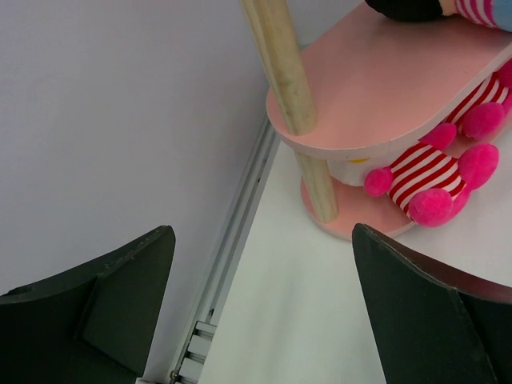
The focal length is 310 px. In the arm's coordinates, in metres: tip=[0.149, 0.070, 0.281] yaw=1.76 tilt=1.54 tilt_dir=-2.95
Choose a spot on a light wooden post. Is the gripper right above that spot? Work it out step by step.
Light wooden post: pixel (269, 18)
Going straight down, the gripper lands at: (340, 349)
Error right in the image ~ 0.019 m (as if seen from straight overhead; perspective puts the point's pixel left of the landing spot)
Error up in the image ~ 0.135 m
Image right, in the arm's axes = (cos(yaw), sin(yaw)) = (cos(1.76), sin(1.76)) = (-0.188, 0.982)
Image up, in the arm's axes = (-sin(yaw), cos(yaw)) = (-0.982, -0.188)
Move = error right * image right + error up * image up = 0.019 * (-0.188, 0.982) + 0.135 * (-0.982, -0.188) = (-0.136, -0.007) m
New position = tip + move = (0.149, 0.070) + (-0.136, -0.007) = (0.013, 0.063) m
Distance to move = sqrt((-0.136)**2 + (-0.007)**2) = 0.136 m
Lined up (within 0.02 m)? 0.136 >= 0.02, so no
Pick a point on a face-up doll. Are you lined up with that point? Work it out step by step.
Face-up doll: pixel (493, 14)
Going straight down, the gripper lands at: (340, 349)
Error right in the image ~ 0.180 m
Error up in the image ~ 0.183 m
Image right, in the arm's axes = (cos(yaw), sin(yaw)) = (cos(1.76), sin(1.76)) = (-0.188, 0.982)
Image up, in the arm's axes = (-sin(yaw), cos(yaw)) = (-0.982, -0.188)
Move = error right * image right + error up * image up = 0.180 * (-0.188, 0.982) + 0.183 * (-0.982, -0.188) = (-0.214, 0.142) m
New position = tip + move = (0.149, 0.070) + (-0.214, 0.142) = (-0.065, 0.212) m
Distance to move = sqrt((-0.214)**2 + 0.142**2) = 0.257 m
Lined up (within 0.02 m)? 0.257 >= 0.02, so no
